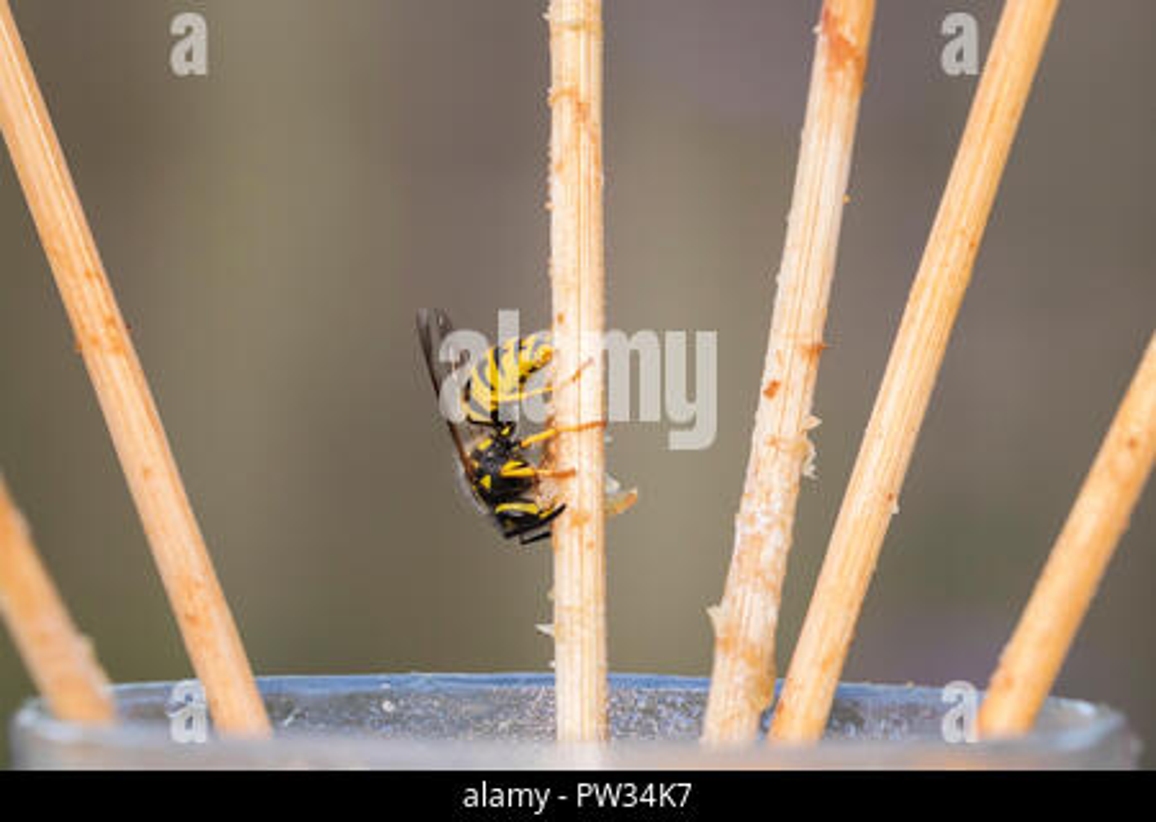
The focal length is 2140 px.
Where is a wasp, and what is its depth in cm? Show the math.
Position in the image: (497, 430)
Edges: (437, 309), (548, 535)
Size in the image = √((548 − 437)² + (535 − 309)²) = 252 px
Actual size ≈ 1.6 cm
Distance from the camera = focal length × actual size ÷ size in the image = 2140 × 1.6 ÷ 252 = 13.6 cm
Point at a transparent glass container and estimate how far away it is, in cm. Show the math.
Position in the image: (527, 728)
Edges: (11, 728), (1136, 743)
Size in the image = √((1136 − 11)² + (743 − 728)²) = 1125 px
Actual size ≈ 6.1 cm
Distance from the camera = focal length × actual size ÷ size in the image = 2140 × 6.1 ÷ 1125 = 11.6 cm
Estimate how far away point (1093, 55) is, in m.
0.202
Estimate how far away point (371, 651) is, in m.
0.203
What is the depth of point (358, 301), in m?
0.205
